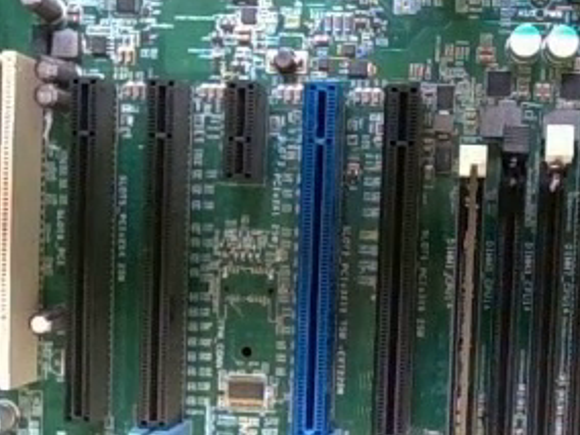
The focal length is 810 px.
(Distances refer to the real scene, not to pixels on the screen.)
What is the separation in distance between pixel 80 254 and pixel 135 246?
1.4cm

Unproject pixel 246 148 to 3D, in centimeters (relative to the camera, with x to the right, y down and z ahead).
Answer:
(-1.0, -1.7, 20.7)

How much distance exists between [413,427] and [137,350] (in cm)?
7.6

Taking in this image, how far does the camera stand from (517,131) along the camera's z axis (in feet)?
0.603

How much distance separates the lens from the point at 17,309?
8.53 inches

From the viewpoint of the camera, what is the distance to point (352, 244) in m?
0.211

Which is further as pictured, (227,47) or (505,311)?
(227,47)

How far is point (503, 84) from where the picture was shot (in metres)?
0.203

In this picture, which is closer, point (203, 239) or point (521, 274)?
point (521, 274)

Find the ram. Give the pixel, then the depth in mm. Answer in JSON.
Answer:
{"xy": [466, 315], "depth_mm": 200}

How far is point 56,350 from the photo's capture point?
226 mm

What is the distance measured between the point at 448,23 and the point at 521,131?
0.133 ft

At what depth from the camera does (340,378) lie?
21.0 centimetres

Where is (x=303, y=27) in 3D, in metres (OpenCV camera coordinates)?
(0.004, -0.049, 0.216)

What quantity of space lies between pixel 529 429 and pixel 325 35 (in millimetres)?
115

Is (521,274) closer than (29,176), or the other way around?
(521,274)

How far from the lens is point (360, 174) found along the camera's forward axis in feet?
0.692

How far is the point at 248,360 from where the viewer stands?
21.6cm
